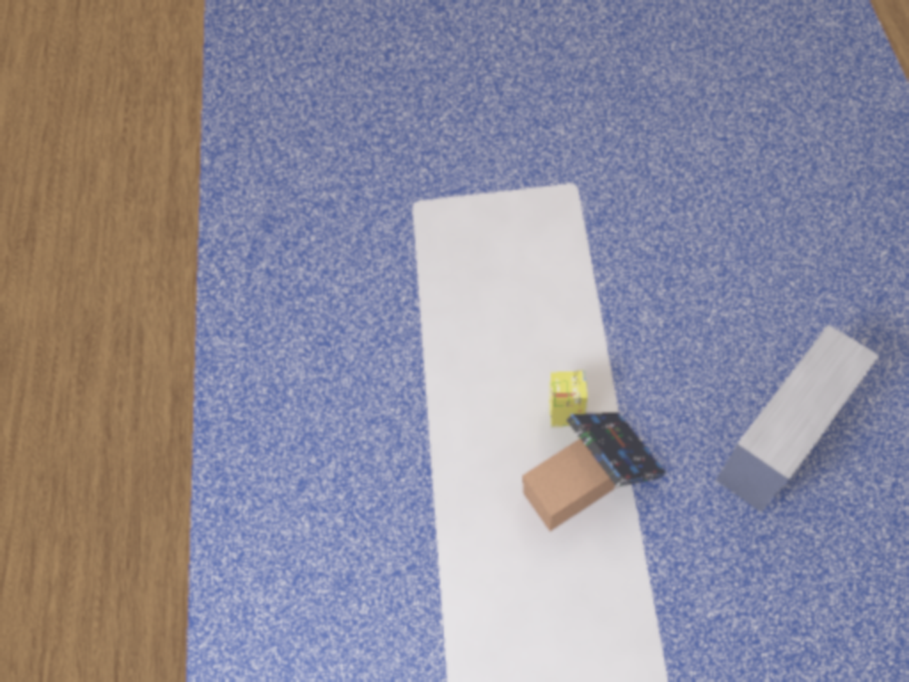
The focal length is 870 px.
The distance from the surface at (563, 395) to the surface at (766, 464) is 19.8 cm.
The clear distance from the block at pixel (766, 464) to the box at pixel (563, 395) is 14.4 cm.
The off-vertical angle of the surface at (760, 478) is 0°.
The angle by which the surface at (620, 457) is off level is 51°.
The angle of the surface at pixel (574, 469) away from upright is 90°.
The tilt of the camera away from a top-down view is 28°.
